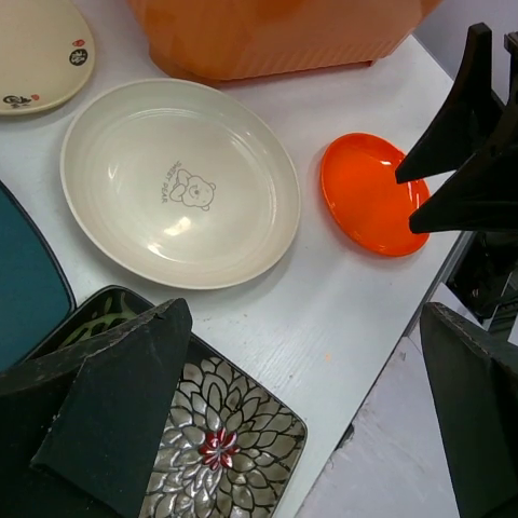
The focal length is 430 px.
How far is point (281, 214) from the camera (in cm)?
41.2
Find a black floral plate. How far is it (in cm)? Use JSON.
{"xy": [233, 441], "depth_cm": 31.4}
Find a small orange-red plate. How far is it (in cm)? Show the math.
Position in the image: (372, 207)
Opposite edges: (336, 141), (415, 250)
Size in pixels = √((415 - 336)² + (250 - 141)²) = 135 px
True size ≈ 15.0 cm
Depth = focal length × true size / size in pixels = 430 × 15.0 / 135 = 47.8 cm
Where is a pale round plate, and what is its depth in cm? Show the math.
Position in the image: (180, 186)
Opposite edges: (80, 114), (282, 255)
Size in pixels = √((282 - 80)² + (255 - 114)²) = 246 px
True size ≈ 19.8 cm
Depth = focal length × true size / size in pixels = 430 × 19.8 / 246 = 34.6 cm
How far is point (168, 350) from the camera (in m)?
0.132
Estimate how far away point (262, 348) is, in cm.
36.2
